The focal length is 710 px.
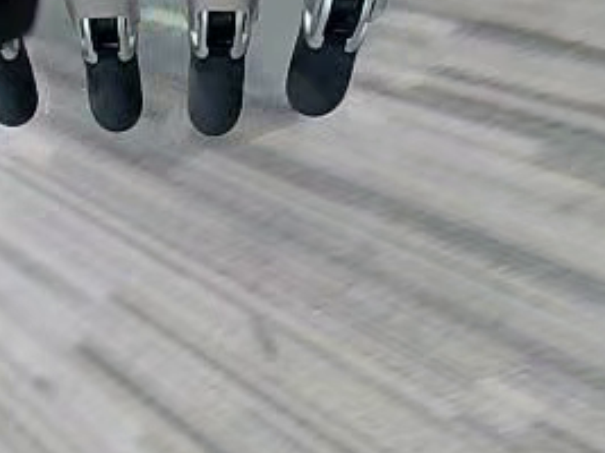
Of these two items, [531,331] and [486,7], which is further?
[486,7]

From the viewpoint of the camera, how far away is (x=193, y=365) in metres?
0.726

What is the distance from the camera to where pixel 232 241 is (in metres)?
0.779

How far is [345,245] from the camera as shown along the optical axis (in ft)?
2.428

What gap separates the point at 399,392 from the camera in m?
0.657

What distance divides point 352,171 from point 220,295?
18.8 centimetres

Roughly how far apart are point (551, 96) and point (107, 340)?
511 mm

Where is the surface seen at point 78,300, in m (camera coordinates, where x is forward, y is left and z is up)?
(0.810, 0.264, -0.086)

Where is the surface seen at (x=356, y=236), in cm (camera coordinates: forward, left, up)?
(74.0, -5.2, -1.1)

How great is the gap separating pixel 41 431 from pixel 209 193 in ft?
1.086

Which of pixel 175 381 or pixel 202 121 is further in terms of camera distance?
pixel 175 381

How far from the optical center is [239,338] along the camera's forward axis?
2.377 ft

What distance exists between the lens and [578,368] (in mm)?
634

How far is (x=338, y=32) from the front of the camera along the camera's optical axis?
16.1 cm

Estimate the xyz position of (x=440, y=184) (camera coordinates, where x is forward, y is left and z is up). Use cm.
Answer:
(74.2, -12.9, 3.9)

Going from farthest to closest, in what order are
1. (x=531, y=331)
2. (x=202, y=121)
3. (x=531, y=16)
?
(x=531, y=16) > (x=531, y=331) > (x=202, y=121)

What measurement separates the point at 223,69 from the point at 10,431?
711 millimetres

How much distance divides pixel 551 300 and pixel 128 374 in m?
0.413

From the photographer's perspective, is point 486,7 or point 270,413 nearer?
point 270,413

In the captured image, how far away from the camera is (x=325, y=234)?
0.751m

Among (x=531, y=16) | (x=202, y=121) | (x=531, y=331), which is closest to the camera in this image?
(x=202, y=121)

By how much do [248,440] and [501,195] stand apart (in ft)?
1.082

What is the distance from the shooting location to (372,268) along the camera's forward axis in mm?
720
